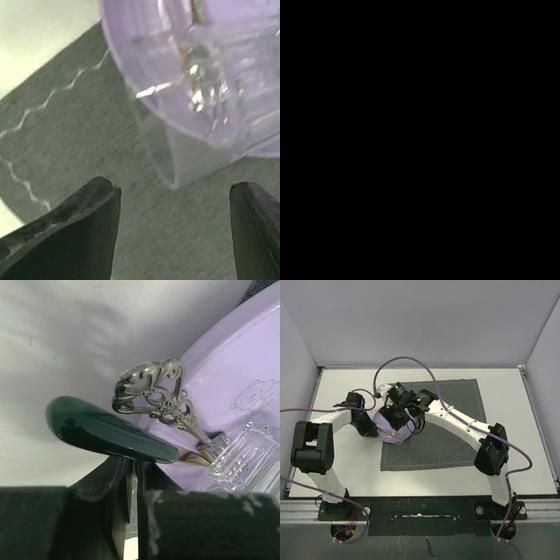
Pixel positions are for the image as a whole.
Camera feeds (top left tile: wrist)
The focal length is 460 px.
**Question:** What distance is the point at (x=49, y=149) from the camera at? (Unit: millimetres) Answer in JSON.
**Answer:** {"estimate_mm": 312}

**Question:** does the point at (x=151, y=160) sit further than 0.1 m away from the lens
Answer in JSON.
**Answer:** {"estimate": true}

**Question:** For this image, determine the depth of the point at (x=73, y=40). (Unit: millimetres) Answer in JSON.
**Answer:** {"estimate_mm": 297}

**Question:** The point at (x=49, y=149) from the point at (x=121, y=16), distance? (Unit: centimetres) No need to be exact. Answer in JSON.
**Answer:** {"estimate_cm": 10}

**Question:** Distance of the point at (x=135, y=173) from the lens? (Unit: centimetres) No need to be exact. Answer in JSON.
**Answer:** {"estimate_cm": 31}

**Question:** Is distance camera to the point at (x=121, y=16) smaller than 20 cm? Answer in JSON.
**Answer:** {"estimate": false}

